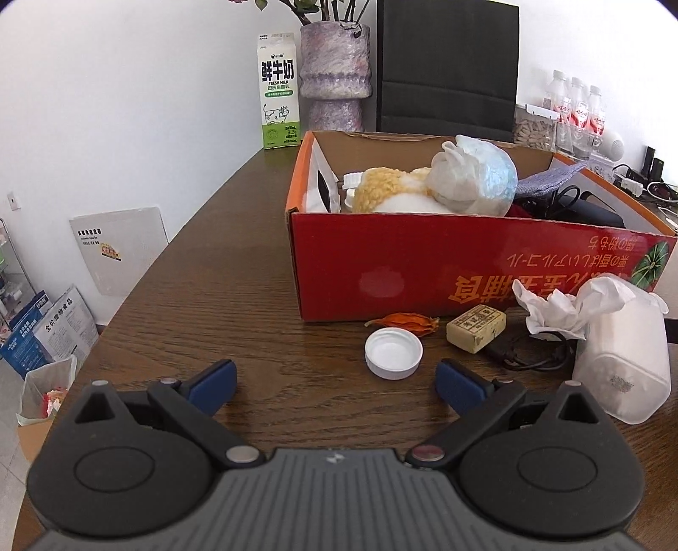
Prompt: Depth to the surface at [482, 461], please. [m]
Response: About 0.053 meters.

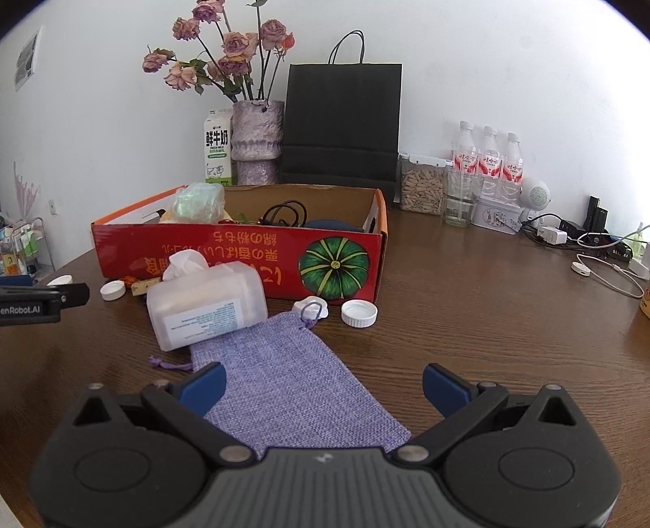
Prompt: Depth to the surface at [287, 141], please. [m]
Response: About 0.606 meters.

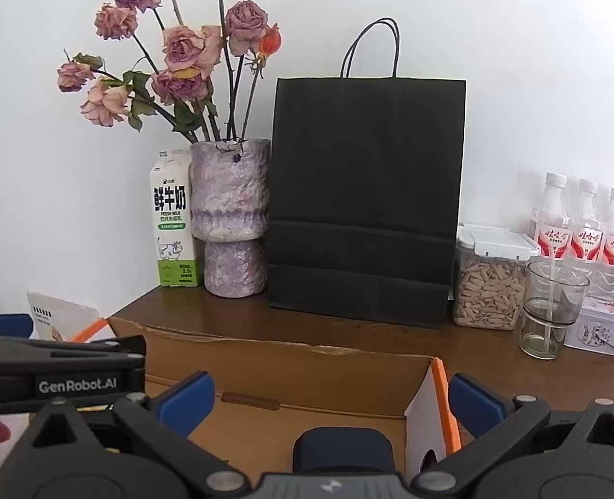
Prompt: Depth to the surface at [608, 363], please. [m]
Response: About 0.336 meters.

